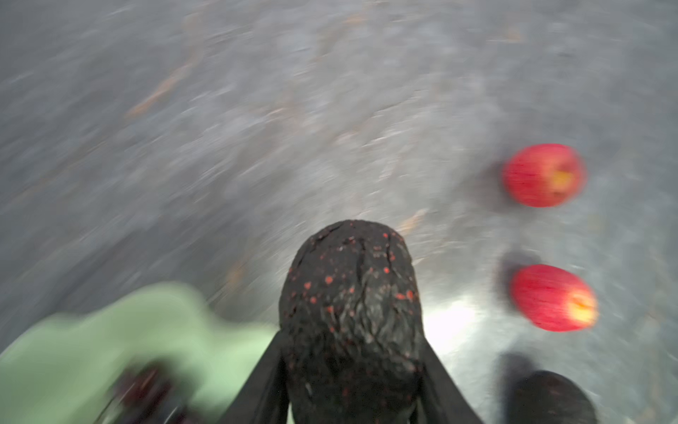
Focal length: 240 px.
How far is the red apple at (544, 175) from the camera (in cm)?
19.7
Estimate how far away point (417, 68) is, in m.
0.252
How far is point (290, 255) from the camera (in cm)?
21.6
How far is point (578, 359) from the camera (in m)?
0.233
